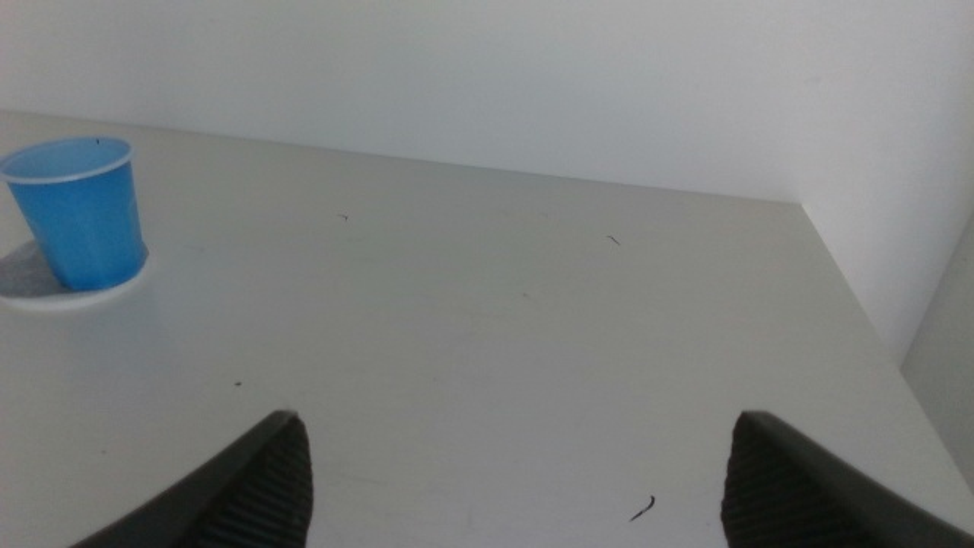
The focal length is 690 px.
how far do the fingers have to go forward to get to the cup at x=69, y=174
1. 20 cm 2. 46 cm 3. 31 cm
3
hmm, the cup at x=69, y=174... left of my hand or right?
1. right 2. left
2
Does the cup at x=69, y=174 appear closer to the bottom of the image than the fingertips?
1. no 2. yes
1
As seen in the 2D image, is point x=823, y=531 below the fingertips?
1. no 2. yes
2
